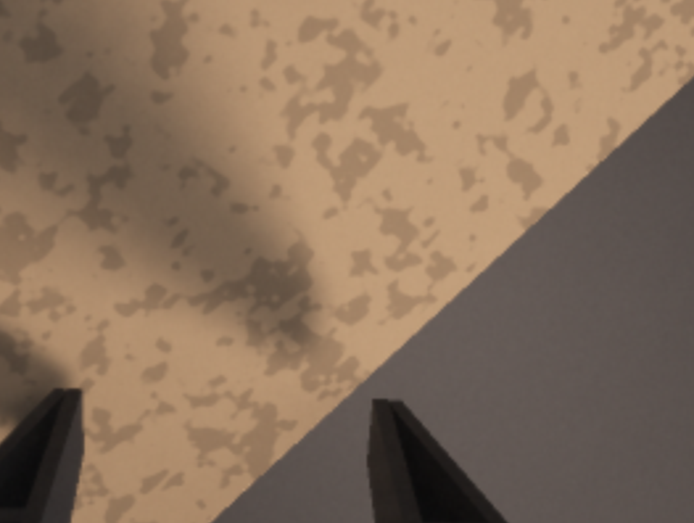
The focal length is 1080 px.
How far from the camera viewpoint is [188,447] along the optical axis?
0.13 m

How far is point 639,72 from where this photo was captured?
0.12 metres

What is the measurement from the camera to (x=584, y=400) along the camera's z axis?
203 millimetres

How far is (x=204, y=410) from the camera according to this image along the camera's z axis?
0.408 ft

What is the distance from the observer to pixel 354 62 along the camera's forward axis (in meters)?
0.11
